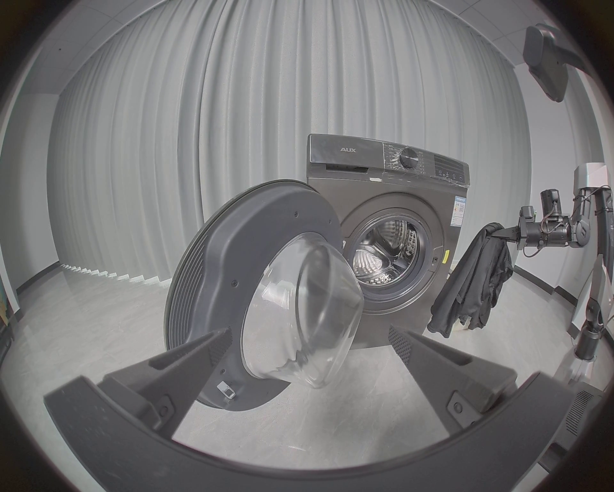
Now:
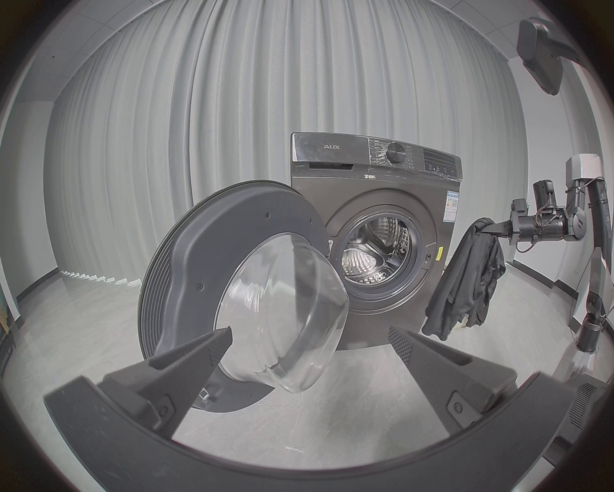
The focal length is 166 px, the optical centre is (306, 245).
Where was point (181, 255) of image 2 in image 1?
[217, 251]
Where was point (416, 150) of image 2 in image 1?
[427, 156]
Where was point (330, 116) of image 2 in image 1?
[340, 118]
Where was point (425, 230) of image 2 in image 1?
[433, 233]
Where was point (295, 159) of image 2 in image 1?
[311, 160]
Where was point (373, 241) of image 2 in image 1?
[381, 243]
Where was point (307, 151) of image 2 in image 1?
[324, 152]
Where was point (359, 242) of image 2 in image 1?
[366, 244]
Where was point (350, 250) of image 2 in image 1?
[357, 252]
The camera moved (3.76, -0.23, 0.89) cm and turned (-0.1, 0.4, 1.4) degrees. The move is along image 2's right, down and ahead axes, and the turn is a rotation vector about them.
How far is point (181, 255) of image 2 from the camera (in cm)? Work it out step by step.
Same point in image 1: (217, 251)
Lens distortion: too large to triangulate
Estimated depth ≈ 14.4 cm
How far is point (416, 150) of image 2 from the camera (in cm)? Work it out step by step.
Same point in image 1: (427, 156)
Lens distortion: too large to triangulate
Estimated depth ≈ 41.1 cm
